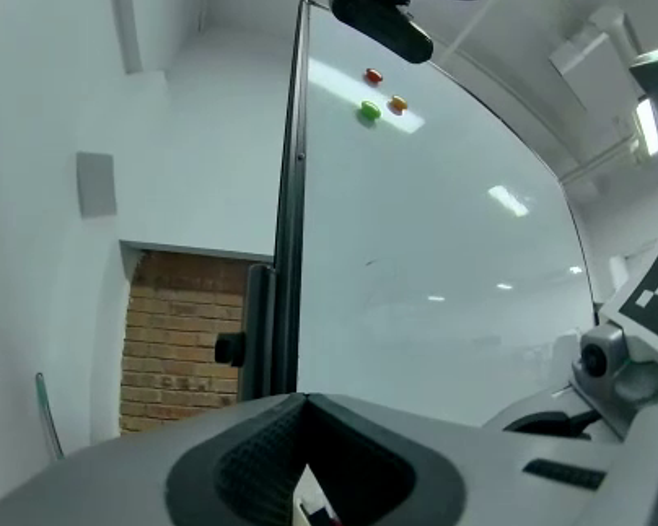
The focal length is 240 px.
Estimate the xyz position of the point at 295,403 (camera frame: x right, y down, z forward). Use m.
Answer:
(-0.013, 0.059, 0.093)

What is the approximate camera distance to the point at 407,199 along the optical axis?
269 mm

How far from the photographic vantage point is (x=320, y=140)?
0.235 metres

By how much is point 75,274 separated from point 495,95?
307.6cm

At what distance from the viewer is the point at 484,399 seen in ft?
0.801

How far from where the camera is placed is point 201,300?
89.8cm

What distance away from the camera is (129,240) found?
0.737m

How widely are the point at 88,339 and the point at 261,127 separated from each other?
1143 mm

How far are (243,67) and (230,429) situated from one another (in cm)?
171.3

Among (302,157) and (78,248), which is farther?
(78,248)

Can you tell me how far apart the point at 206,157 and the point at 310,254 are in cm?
102.0

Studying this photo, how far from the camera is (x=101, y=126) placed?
0.632 m

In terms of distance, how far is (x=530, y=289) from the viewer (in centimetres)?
36.4

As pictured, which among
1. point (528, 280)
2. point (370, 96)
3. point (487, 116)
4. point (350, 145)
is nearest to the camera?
point (350, 145)

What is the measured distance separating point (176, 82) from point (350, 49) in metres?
1.199

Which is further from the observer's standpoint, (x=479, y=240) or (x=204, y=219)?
(x=204, y=219)

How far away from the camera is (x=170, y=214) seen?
82.7 centimetres

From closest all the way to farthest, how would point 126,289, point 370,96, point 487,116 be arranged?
point 370,96, point 487,116, point 126,289

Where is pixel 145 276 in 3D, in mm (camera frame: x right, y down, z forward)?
(-731, 46, 830)

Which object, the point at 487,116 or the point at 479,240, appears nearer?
the point at 479,240

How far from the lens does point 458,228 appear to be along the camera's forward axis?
0.984 ft

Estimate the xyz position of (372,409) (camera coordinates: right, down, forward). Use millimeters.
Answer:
(18, 57, 87)

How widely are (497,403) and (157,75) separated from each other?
4.792ft
